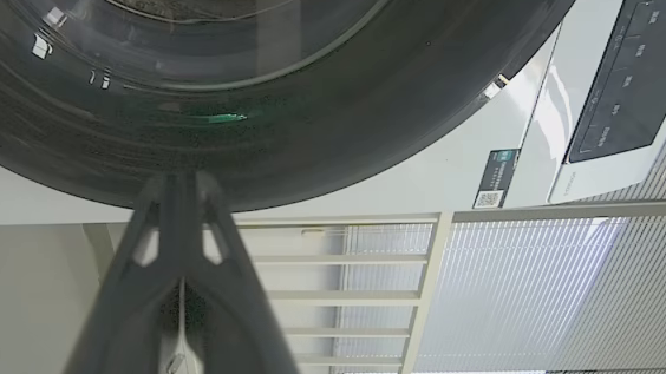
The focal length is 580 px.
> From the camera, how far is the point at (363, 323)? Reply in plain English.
About 226.3 cm.
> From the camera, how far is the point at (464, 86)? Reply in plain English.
About 40.8 cm.
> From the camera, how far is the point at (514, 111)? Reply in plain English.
About 49.3 cm.
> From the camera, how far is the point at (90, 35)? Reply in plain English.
About 39.4 cm.
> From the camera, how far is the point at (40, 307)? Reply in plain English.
About 126.9 cm.
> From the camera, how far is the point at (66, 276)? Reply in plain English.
About 147.2 cm.
